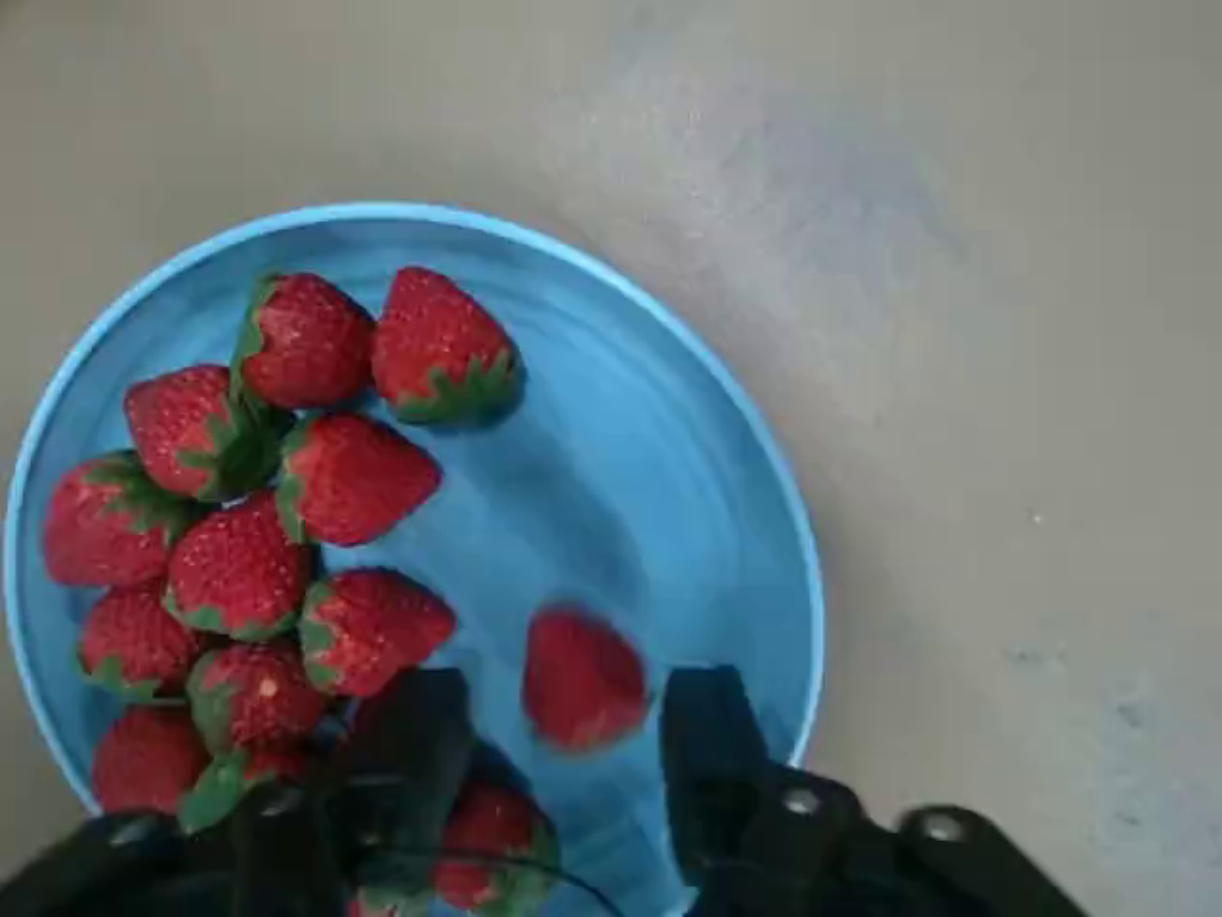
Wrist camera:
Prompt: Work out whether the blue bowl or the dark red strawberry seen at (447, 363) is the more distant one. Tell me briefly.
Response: It's the blue bowl.

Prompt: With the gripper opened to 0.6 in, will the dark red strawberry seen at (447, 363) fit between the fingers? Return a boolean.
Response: false

